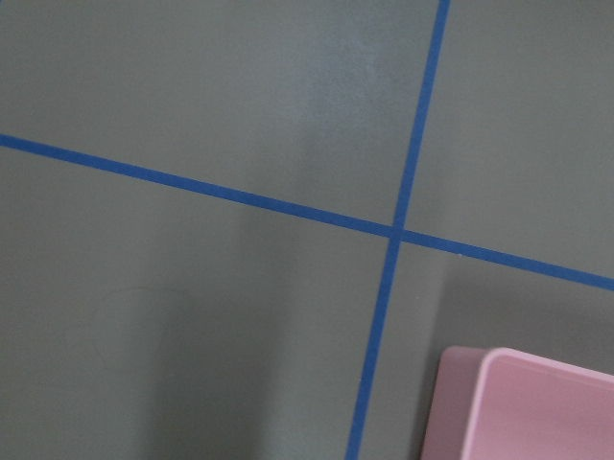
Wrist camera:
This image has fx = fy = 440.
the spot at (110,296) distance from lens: 36.5 cm
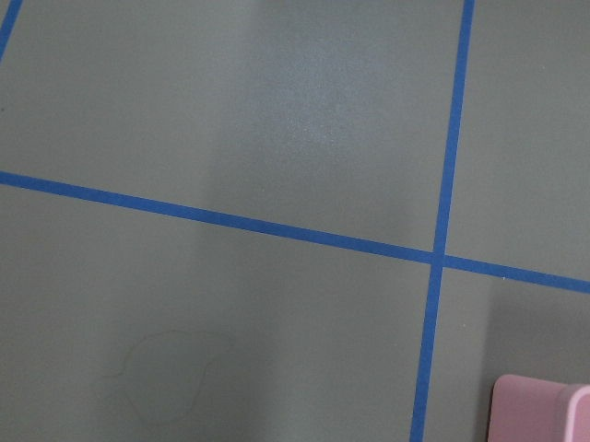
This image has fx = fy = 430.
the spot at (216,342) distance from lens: 33.0 cm
